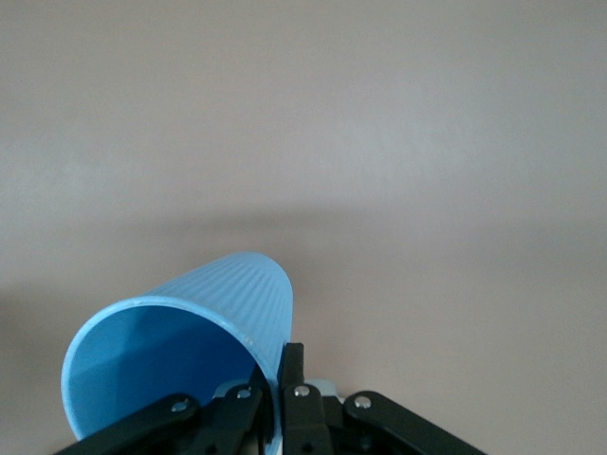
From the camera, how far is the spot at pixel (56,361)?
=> 55.8 cm.
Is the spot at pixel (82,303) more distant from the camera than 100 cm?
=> No.
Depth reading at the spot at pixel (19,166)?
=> 52.0 cm.
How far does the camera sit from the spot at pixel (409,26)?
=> 46.4 cm.
